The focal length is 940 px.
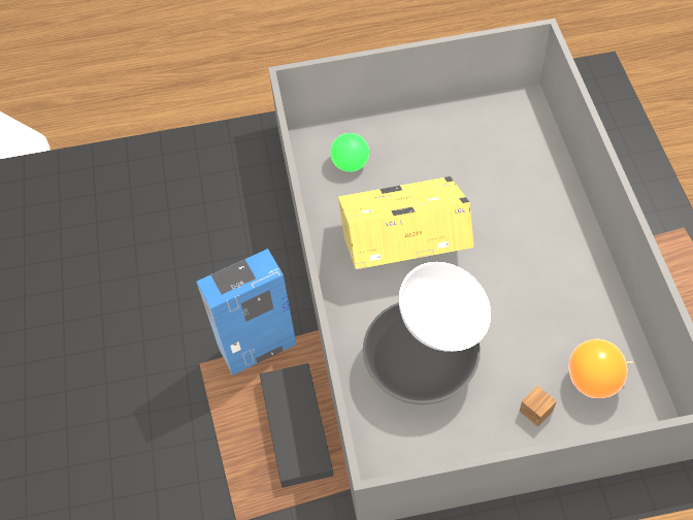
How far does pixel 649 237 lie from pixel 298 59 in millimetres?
1779

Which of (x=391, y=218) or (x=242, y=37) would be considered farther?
(x=242, y=37)

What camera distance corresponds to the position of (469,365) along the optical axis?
111.9 centimetres

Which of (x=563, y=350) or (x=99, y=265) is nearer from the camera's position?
(x=563, y=350)

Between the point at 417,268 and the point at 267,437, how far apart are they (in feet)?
0.871

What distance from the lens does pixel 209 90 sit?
2665 millimetres

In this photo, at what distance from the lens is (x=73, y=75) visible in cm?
271.9

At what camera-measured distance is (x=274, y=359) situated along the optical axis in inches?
45.84

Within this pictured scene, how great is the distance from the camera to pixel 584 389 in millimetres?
1084

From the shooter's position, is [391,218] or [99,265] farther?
[99,265]

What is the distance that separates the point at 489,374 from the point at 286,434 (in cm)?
25.6

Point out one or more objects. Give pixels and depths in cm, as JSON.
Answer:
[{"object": "box", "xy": [405, 222], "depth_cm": 114.9}, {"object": "cube", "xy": [537, 405], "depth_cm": 108.5}, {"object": "bowl", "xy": [444, 306], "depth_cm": 113.6}, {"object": "ball", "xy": [350, 152], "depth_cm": 127.6}]

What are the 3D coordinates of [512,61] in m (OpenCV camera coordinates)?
(0.235, -0.282, 1.341)

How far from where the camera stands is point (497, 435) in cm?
109.7

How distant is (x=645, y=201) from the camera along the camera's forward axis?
1272 mm

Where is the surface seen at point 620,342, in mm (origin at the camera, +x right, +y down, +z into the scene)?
(335, 100, 1156)

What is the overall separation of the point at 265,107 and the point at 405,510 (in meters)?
1.759

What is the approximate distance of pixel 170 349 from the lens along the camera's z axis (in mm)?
1181
